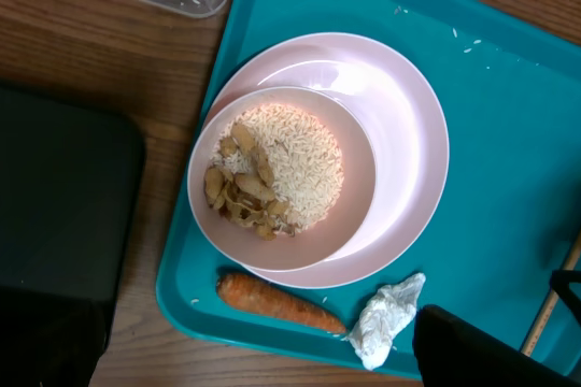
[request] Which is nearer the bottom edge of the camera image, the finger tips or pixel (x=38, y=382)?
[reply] Pixel (x=38, y=382).
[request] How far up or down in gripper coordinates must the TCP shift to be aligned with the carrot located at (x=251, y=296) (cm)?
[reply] 11.3cm down.
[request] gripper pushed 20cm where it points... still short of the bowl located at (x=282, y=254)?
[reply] No.
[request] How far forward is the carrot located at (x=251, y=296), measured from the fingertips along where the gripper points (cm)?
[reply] 13.3cm.
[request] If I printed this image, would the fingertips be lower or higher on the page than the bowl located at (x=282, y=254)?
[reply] Lower.
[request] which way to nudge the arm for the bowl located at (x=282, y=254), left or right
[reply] Right.
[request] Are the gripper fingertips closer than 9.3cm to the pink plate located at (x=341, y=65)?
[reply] No.
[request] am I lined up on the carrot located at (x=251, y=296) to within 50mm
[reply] No.
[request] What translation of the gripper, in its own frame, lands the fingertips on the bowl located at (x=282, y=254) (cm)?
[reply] 1.6cm right, 7.4cm down, 13.3cm forward.
